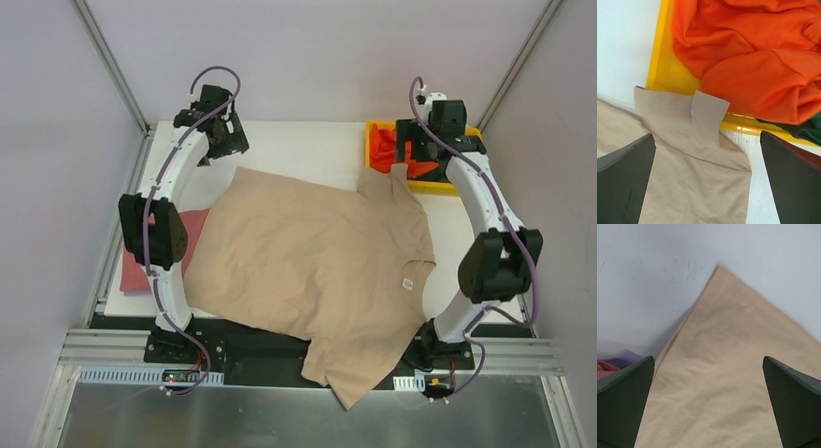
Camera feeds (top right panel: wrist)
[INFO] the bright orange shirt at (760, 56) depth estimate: 10.0 inches
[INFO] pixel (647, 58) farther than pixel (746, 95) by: 4.4 inches
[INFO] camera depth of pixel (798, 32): 10.5 inches
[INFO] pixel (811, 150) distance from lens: 13.7 inches
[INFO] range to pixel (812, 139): 10.2 inches
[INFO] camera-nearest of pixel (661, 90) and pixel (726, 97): Pixel (726, 97)
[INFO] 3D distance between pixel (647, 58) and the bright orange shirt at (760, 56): 8.2 inches
